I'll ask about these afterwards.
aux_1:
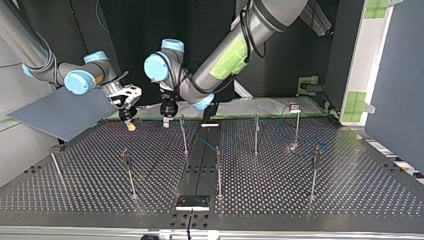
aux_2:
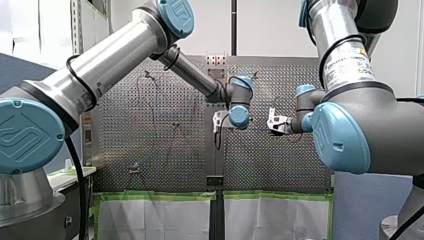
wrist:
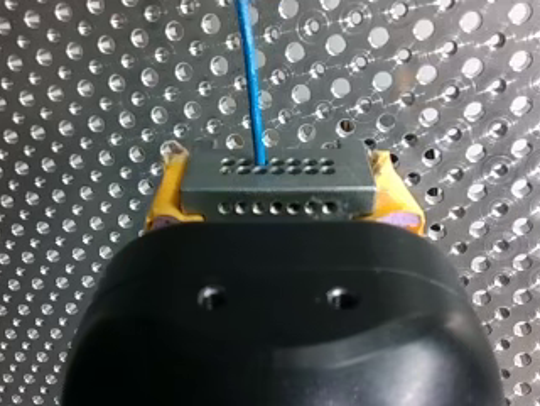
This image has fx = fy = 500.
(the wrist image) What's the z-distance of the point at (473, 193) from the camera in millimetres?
257 mm.

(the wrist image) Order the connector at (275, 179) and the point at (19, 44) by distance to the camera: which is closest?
The connector at (275, 179).

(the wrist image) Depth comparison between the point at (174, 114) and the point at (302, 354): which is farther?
The point at (174, 114).

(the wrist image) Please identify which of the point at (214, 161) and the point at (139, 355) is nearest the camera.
The point at (139, 355).

